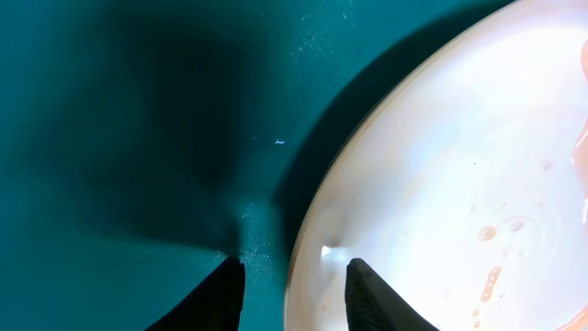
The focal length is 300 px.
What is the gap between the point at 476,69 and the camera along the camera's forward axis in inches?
3.49

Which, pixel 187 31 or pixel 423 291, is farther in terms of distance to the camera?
pixel 423 291

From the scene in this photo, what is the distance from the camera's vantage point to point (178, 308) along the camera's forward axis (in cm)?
6.2

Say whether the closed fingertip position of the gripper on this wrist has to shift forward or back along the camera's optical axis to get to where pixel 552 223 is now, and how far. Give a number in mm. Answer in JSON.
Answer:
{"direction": "forward", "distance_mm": 22}

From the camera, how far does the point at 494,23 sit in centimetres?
8.5

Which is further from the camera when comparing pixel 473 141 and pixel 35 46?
pixel 473 141

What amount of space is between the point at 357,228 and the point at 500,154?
55mm

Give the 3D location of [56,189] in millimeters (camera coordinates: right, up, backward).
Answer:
(-70, -7, -86)

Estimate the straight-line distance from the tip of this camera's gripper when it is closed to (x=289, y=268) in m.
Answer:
0.008

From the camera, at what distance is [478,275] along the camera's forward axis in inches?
4.69

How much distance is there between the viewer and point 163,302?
0.105 m

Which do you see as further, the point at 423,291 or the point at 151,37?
the point at 423,291

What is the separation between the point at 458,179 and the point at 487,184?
0.012m

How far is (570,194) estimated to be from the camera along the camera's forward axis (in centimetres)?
11.4

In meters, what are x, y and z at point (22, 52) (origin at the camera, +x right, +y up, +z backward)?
(-0.069, 0.029, -0.074)

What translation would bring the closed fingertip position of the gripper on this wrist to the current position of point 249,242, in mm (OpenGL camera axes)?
(-15, 8, -5)

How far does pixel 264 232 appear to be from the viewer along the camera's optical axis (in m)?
0.098

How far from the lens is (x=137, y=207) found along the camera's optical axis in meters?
0.092

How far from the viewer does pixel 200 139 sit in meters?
0.088

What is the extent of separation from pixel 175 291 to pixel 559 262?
6.20 inches

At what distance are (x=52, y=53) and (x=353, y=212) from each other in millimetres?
95

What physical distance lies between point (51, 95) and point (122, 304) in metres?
0.072

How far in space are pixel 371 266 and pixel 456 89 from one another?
65mm

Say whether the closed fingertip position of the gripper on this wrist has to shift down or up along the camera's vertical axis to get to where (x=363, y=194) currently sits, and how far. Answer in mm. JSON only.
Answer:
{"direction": "up", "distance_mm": 25}

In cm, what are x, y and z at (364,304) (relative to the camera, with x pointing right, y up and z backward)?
(1.7, -3.4, -7.3)
